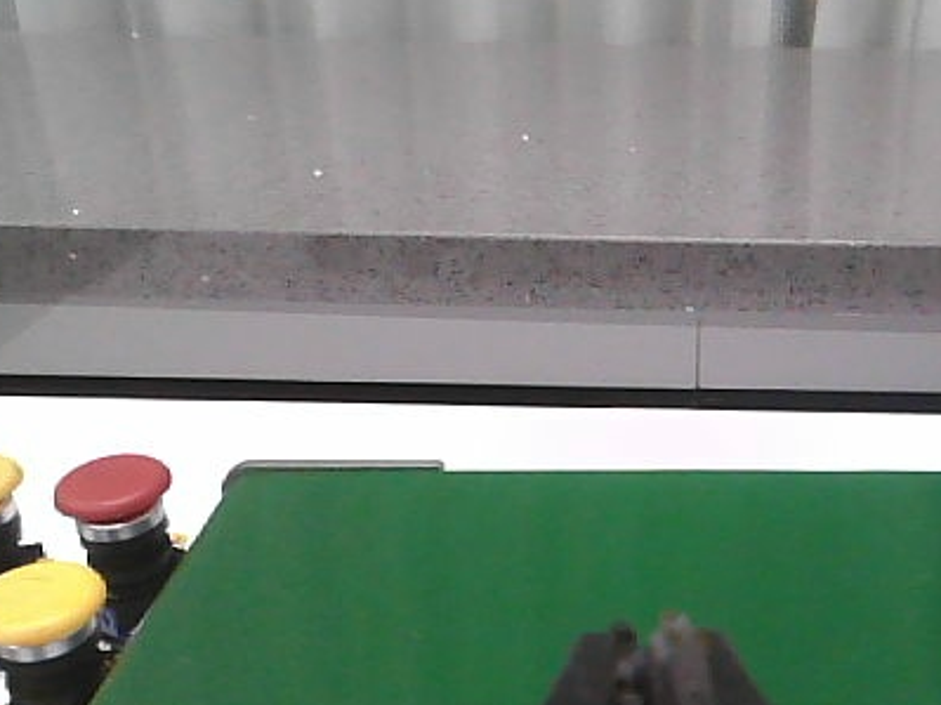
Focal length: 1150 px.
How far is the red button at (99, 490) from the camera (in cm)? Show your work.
True size ≈ 3.5 cm
Edge pixels: (55, 490), (163, 490)
Size in pixels = 163 - 55 = 108 px
Distance = focal length × true size / size in pixels = 1150 × 3.5 / 108 = 37.3 cm
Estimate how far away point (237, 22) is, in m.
1.019
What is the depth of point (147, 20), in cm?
102.3
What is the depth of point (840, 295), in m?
0.588
